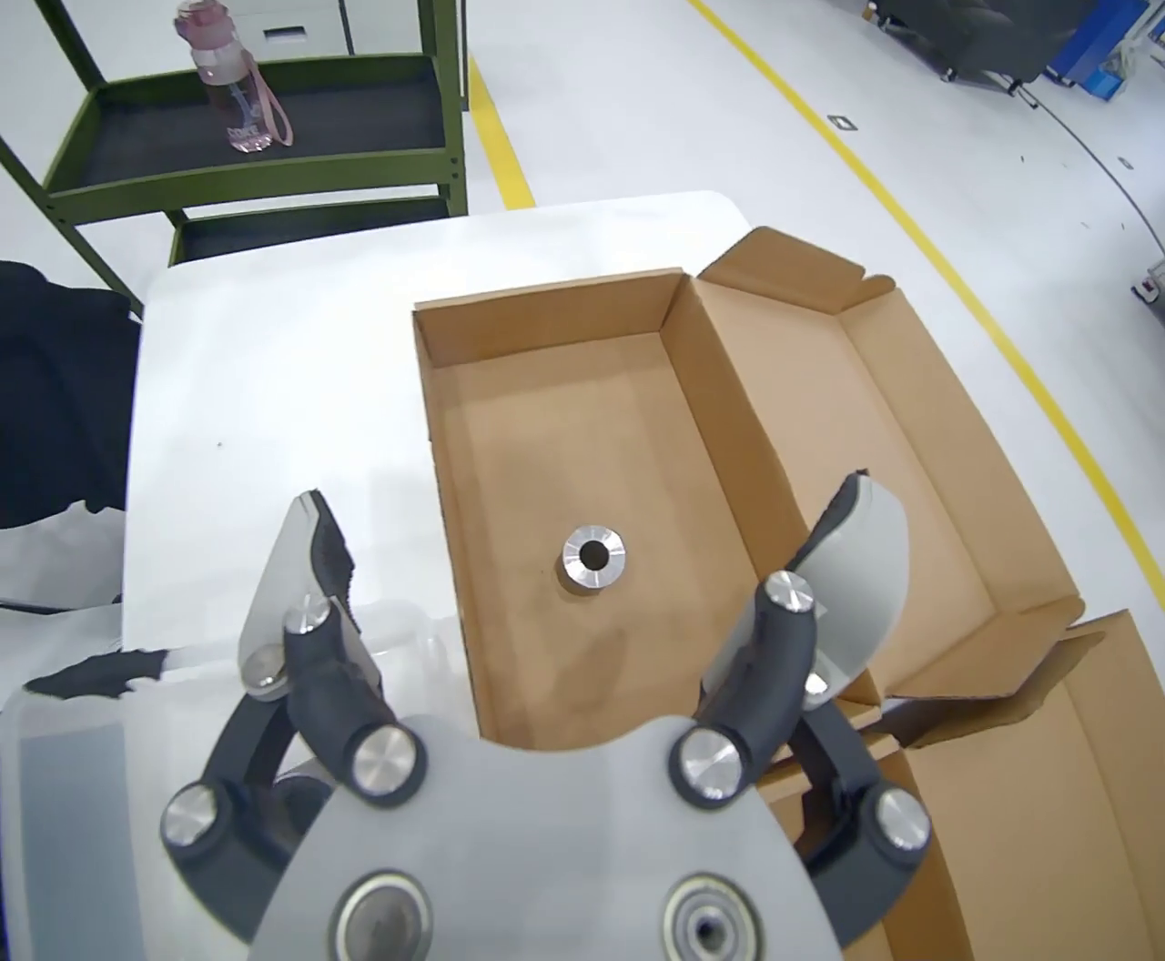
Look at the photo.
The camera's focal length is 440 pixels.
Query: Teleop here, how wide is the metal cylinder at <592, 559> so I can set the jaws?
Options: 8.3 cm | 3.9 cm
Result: 3.9 cm
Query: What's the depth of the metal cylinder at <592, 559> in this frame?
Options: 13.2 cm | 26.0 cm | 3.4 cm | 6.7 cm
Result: 26.0 cm
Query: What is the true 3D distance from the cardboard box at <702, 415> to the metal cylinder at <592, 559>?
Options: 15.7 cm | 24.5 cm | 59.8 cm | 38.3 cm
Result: 15.7 cm
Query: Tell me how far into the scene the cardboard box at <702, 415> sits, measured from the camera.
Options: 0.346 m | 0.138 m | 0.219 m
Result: 0.346 m
